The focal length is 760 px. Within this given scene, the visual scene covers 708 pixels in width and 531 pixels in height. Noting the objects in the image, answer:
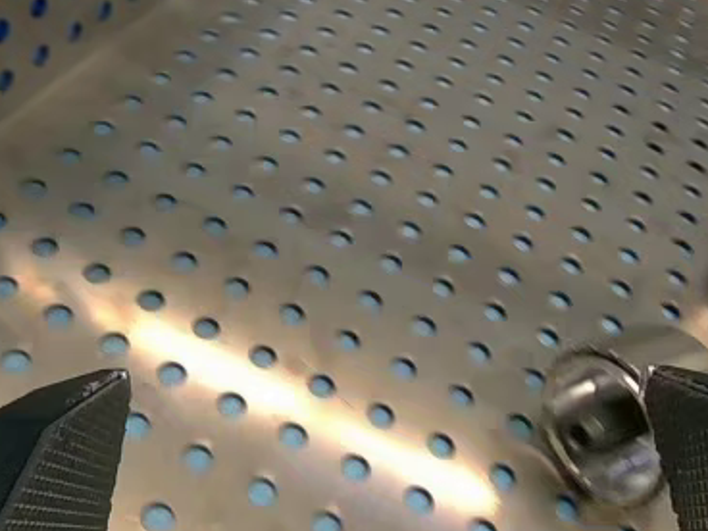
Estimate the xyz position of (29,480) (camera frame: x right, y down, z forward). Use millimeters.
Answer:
(-30, 20, 68)

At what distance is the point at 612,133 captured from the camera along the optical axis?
11.82 inches

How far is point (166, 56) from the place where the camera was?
25.9 centimetres

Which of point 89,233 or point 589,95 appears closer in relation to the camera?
point 89,233

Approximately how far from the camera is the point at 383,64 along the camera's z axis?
28.9 centimetres

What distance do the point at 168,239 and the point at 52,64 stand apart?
0.239 ft

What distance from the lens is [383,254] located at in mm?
224

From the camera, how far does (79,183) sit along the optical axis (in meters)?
0.212

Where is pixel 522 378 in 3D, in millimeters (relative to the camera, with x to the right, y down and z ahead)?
(45, 30, 207)

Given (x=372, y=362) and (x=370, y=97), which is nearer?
(x=372, y=362)

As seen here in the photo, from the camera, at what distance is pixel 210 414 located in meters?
0.176

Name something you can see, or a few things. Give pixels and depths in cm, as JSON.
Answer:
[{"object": "side-lying roller", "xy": [603, 416], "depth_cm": 17.5}]

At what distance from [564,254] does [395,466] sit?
0.325 feet

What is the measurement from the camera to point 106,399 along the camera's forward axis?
0.090m

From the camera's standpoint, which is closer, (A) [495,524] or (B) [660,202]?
(A) [495,524]

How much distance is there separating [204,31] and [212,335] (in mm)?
133

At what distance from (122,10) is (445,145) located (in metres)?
0.118

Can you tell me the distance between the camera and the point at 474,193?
9.94 inches
